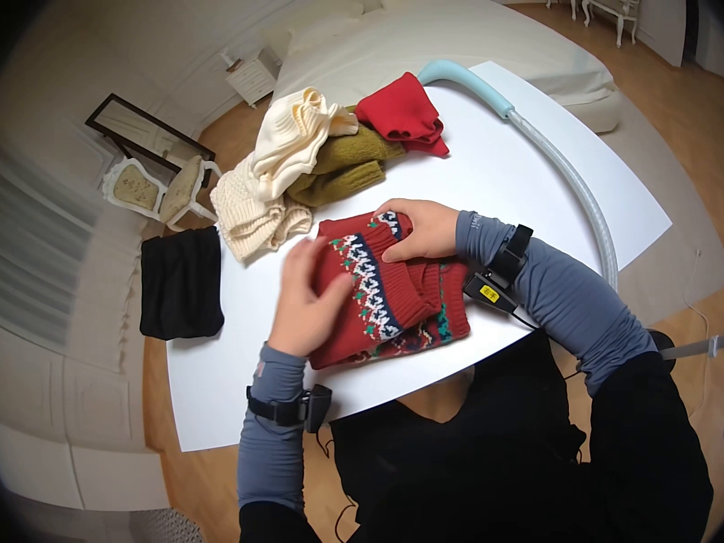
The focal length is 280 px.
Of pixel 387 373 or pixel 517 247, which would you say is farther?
pixel 387 373

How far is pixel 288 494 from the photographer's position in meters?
0.284

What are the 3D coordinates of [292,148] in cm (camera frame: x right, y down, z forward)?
(-12.1, -21.0, 43.5)

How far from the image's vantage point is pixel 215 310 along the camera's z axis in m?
0.593

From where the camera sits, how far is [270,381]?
0.301 metres

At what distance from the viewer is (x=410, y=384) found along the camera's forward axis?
0.364 m

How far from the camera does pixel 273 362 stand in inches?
11.98

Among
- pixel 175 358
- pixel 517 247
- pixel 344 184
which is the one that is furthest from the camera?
pixel 175 358

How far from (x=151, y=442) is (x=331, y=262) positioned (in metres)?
3.032

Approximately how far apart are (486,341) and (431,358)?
0.080 meters

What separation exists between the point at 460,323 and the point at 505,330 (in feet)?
0.233

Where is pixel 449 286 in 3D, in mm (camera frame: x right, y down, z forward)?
(110, 19, 341)

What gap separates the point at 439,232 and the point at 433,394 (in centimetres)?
87.4

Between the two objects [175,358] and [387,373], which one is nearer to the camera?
[387,373]

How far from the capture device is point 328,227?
46.7 centimetres

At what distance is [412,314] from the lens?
0.313 metres

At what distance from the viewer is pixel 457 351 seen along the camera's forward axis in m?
0.353

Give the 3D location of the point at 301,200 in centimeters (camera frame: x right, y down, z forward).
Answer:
(-12.1, -14.1, 53.0)

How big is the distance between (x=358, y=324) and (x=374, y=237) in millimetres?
123

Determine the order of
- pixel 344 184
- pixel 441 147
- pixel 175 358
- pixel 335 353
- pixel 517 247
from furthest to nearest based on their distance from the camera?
pixel 175 358
pixel 344 184
pixel 441 147
pixel 335 353
pixel 517 247

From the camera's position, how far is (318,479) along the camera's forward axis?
3.351ft

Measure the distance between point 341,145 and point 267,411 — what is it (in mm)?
444
